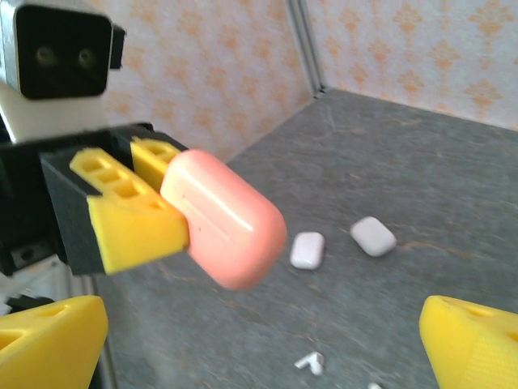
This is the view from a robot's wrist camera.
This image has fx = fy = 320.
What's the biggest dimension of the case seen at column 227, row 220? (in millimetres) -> 56
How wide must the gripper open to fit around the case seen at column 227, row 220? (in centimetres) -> 3.9
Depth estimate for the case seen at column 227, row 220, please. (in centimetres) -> 11.9
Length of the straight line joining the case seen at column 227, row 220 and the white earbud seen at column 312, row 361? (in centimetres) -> 30.9
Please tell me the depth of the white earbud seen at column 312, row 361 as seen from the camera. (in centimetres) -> 35.8
